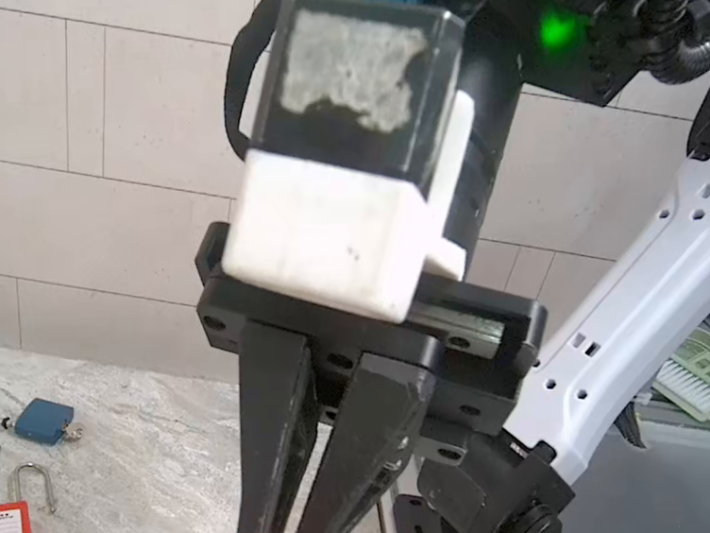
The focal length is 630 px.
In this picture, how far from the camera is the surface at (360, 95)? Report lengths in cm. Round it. 11 centimetres.
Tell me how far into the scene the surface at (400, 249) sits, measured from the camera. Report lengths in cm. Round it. 11 centimetres.
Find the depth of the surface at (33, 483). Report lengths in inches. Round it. 19 inches.
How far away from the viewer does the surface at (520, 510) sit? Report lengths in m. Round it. 0.41 metres.
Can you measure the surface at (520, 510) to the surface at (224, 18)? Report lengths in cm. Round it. 48 centimetres.
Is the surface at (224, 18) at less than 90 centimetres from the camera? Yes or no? Yes.
